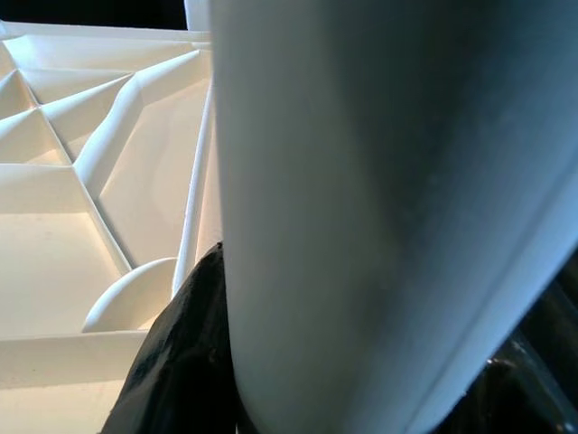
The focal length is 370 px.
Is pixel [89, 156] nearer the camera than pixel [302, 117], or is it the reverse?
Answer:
It looks like pixel [302, 117] is nearer.
